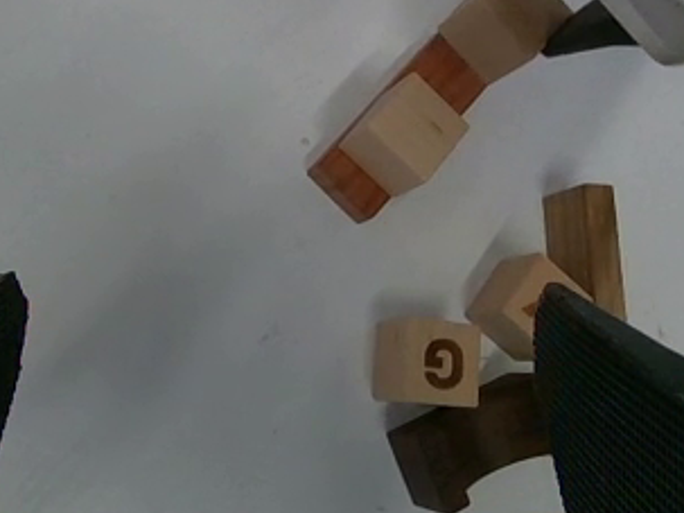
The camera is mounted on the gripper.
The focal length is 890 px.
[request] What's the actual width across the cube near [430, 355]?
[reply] approximately 38 mm
